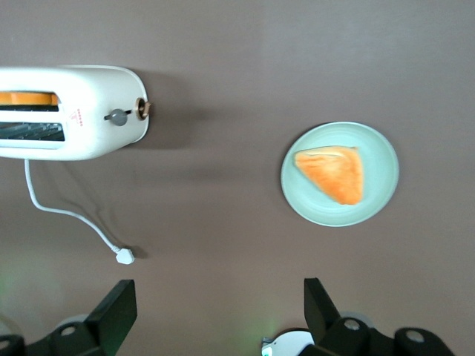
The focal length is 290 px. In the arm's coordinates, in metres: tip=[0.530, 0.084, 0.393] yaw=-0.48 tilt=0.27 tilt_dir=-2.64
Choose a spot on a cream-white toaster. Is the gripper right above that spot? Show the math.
Cream-white toaster: pixel (82, 89)
Where the gripper would land: (268, 133)
Gap right in the picture ≈ -0.233 m
Gap up in the picture ≈ 0.091 m
Picture right, in the arm's axes = (cos(yaw), sin(yaw)) = (cos(-0.48), sin(-0.48)) = (0.887, -0.462)
Picture up, in the arm's axes = (-sin(yaw), cos(yaw)) = (0.462, 0.887)
Move = gap right * picture right + gap up * picture up = -0.233 * (0.887, -0.462) + 0.091 * (0.462, 0.887) = (-0.165, 0.188) m
Target = tip + move = (0.530, 0.084) + (-0.165, 0.188) = (0.365, 0.272) m
Length of the move = sqrt((-0.165)^2 + 0.188^2) = 0.250 m
Lined up (within 0.02 m)? 0.250 >= 0.02, so no
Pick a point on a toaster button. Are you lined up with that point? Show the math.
Toaster button: pixel (118, 117)
Where the gripper would land: (268, 133)
Gap right in the picture ≈ -0.198 m
Gap up in the picture ≈ 0.051 m
Picture right, in the arm's axes = (cos(yaw), sin(yaw)) = (cos(-0.48), sin(-0.48)) = (0.887, -0.462)
Picture up, in the arm's axes = (-sin(yaw), cos(yaw)) = (0.462, 0.887)
Move = gap right * picture right + gap up * picture up = -0.198 * (0.887, -0.462) + 0.051 * (0.462, 0.887) = (-0.152, 0.137) m
Target = tip + move = (0.530, 0.084) + (-0.152, 0.137) = (0.378, 0.221) m
Length of the move = sqrt((-0.152)^2 + 0.137^2) = 0.205 m
Lined up (within 0.02 m)? 0.205 >= 0.02, so no
